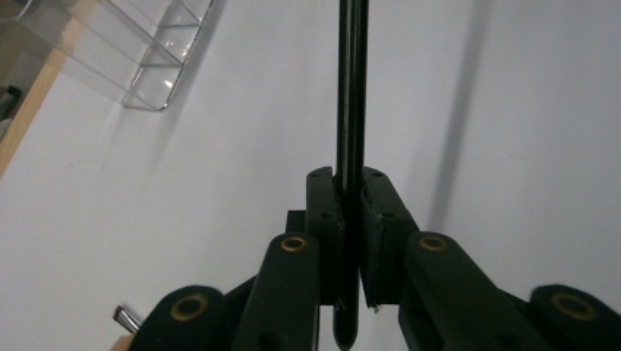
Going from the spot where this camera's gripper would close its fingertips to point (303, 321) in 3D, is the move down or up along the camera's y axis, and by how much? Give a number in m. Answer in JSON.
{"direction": "down", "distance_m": 0.017}

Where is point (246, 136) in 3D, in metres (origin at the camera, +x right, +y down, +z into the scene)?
(-0.042, -0.026, 0.215)

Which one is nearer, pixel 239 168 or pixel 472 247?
pixel 472 247

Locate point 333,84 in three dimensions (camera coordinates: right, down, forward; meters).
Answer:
(0.015, -0.058, 0.203)

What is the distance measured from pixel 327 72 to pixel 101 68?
0.489 ft

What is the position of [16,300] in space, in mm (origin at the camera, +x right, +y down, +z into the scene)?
(-229, 99, 247)

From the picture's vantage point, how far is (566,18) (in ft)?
0.53

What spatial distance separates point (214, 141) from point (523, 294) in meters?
0.20

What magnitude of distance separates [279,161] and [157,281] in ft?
0.36

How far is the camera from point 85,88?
0.31m

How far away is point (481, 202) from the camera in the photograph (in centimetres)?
14.8

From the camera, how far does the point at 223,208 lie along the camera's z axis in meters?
0.20

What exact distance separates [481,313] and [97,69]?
0.25 m

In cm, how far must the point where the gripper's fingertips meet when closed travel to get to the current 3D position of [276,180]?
8.8

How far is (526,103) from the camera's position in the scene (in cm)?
15.5

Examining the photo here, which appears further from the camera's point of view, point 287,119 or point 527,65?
point 287,119

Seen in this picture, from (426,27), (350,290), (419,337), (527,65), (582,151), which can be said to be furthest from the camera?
(426,27)

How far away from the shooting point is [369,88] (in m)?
0.19

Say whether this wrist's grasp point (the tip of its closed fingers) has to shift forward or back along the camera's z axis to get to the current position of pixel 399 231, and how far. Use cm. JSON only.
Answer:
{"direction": "back", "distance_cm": 3.7}

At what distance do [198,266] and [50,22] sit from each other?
0.16m

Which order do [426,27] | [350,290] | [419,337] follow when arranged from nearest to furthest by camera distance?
[419,337]
[350,290]
[426,27]

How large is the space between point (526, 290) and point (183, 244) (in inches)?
7.36

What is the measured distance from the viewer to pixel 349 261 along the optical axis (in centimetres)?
9.1

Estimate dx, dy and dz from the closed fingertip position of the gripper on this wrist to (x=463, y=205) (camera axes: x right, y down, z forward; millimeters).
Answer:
(63, 8, 38)

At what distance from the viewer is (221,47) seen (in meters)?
0.26

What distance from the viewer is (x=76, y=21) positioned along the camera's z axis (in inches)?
7.44

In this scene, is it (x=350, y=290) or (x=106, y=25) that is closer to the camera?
(x=350, y=290)
